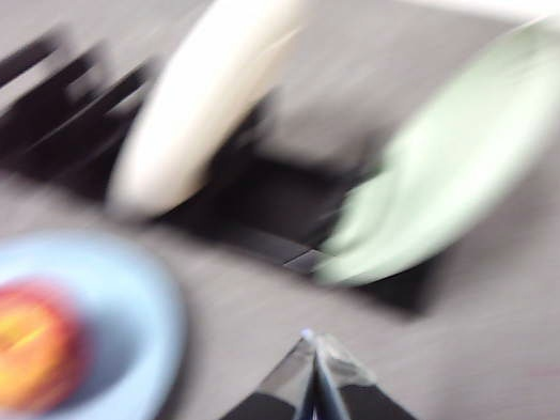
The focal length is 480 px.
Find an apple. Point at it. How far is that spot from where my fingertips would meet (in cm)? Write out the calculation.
Where the fingertips would meet: at (315, 347), depth ~ 13.4 cm
Apple: at (18, 344), depth ~ 25.9 cm
Ahead = object depth - fingertip depth = 25.9 - 13.4 = 12.5 cm
Right of the fingertips ~ -15.9 cm
Down from the fingertips ~ 2.2 cm
Straight-line distance = sqrt(ahead**2 + right**2 + down**2) = sqrt(12.5**2 + (-15.9)**2 + 2.2**2) = 20.3 cm
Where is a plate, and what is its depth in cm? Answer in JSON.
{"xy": [149, 322], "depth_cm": 33.0}
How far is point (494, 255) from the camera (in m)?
0.390
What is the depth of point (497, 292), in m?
0.367
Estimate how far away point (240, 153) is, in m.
0.408
